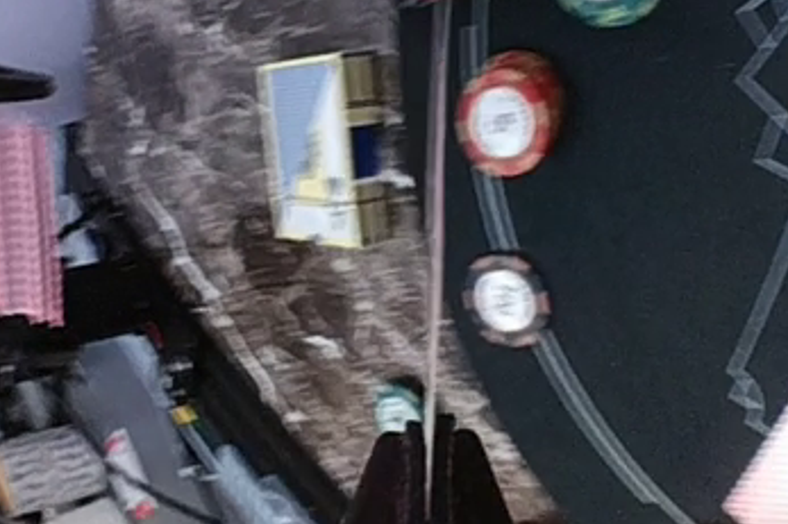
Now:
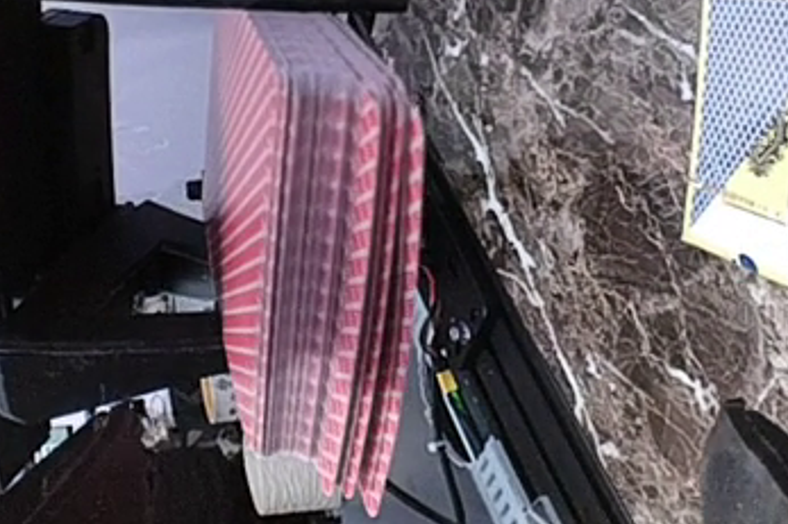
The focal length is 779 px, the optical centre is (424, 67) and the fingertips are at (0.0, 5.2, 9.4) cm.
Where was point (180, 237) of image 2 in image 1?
out of view
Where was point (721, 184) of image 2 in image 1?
[293, 193]
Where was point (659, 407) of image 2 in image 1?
[314, 368]
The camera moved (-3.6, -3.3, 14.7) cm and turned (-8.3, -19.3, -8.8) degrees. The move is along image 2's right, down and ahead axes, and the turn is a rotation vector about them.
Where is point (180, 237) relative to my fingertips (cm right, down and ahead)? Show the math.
Same point in image 1: out of view, so can't triangulate
Estimated depth ~ 17.3 cm
Right of the camera ~ -5.7 cm
Down from the camera ~ 4.0 cm
Offset = (right, down, depth) - fingertips = (-5.7, 4.0, 17.3) - (0.0, 5.2, 9.4) = (-5.7, -1.2, 7.9) cm
Between the fingers? no
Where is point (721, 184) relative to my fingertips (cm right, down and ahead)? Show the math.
Same point in image 1: (293, 193)
Lens distortion: too large to triangulate
Estimated depth ~ 24.1 cm
Right of the camera ~ 9.7 cm
Down from the camera ~ 3.8 cm
Offset = (right, down, depth) - fingertips = (9.7, 3.8, 24.1) - (0.0, 5.2, 9.4) = (9.7, -1.4, 14.7) cm
Between the fingers? no
